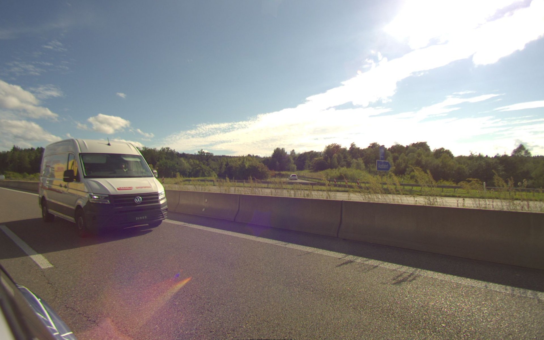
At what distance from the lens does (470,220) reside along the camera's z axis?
4950 millimetres

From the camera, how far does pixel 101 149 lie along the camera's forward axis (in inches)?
363

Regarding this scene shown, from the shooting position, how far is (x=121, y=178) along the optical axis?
8441 millimetres

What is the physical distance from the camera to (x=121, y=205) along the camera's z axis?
7785 mm

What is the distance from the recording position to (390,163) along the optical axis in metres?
26.8

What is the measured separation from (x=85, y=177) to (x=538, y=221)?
992 cm

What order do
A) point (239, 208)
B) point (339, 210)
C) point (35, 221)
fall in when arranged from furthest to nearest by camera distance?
1. point (35, 221)
2. point (239, 208)
3. point (339, 210)

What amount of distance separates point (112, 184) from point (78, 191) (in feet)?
2.67

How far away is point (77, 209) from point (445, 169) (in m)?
88.2

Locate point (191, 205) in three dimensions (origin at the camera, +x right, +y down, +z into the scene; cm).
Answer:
(-283, 132, 1053)

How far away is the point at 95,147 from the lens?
911 cm

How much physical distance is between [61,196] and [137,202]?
6.71 ft

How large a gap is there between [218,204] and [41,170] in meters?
6.20

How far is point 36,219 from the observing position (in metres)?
9.93

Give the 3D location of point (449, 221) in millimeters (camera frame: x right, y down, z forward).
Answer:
(3325, 941, 5176)

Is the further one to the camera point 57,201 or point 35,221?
point 35,221

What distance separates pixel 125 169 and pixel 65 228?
2342mm

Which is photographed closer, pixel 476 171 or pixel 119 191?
pixel 119 191

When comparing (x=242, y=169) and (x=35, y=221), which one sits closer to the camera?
(x=35, y=221)

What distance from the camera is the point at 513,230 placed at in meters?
4.58

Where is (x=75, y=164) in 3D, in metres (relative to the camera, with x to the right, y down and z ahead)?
(-5.71, -0.14, 8.40)

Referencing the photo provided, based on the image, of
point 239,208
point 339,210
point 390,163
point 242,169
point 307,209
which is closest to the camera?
point 339,210

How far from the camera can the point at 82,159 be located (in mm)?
8504
